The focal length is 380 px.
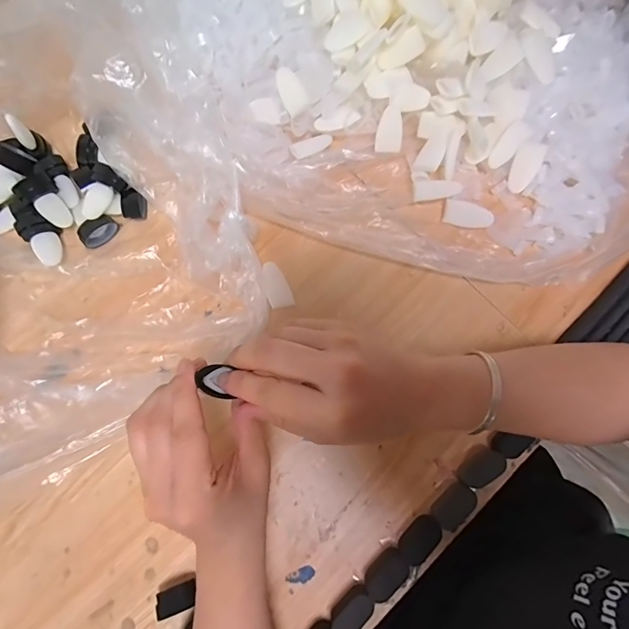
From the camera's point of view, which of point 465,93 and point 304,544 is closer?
point 304,544

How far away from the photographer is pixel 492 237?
36.3 cm

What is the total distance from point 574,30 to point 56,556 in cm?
65.6

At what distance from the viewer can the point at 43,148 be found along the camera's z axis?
14.94 inches

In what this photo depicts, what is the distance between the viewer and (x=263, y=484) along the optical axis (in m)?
0.239

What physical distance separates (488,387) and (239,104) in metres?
0.329

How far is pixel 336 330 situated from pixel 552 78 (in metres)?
0.342

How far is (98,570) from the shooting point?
310 millimetres

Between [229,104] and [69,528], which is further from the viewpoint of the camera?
[229,104]

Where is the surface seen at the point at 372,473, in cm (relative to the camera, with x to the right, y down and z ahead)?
(4.9, 13.5, 32.5)

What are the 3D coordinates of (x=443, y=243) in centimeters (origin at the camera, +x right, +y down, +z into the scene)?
(12.1, -6.7, 36.1)

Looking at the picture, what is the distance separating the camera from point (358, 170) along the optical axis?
0.382 metres

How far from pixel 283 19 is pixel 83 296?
32.6cm

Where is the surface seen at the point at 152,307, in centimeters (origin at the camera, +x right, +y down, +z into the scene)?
(-14.8, -0.7, 35.2)

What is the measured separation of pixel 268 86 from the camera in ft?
1.236

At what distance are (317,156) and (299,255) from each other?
0.096 m

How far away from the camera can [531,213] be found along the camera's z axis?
0.371 meters

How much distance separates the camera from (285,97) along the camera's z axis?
1.200 feet

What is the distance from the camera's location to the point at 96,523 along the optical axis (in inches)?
12.57

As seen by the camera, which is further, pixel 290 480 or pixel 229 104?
pixel 229 104

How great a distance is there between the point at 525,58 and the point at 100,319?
0.462m
